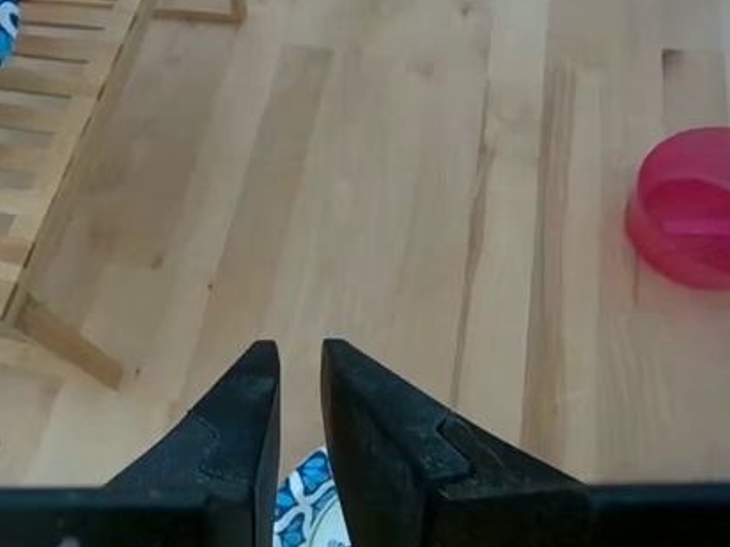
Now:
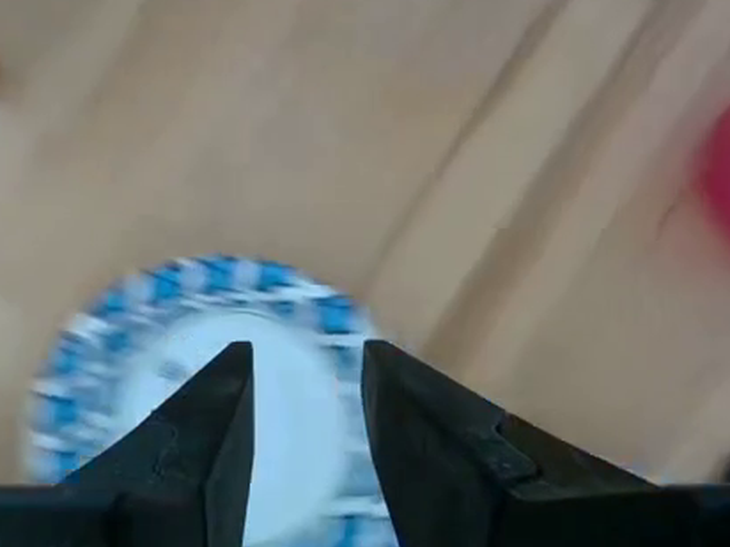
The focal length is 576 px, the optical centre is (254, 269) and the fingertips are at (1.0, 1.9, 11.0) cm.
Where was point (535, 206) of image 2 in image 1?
[543, 315]
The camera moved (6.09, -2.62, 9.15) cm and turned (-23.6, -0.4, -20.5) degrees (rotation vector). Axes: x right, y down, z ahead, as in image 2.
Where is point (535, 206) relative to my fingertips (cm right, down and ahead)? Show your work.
Same point in image 1: (543, 315)
Lens distortion: small, but the shift is too small to rely on once the turn is undone
Estimated depth ≈ 31.0 cm
Right of the camera ≈ 15.3 cm
Down from the camera ≈ -3.4 cm
Offset = (right, down, depth) − fingertips = (15.3, -3.4, 31.0) − (1.0, 1.9, 11.0) = (14.3, -5.3, 20.0) cm
Between the fingers? no
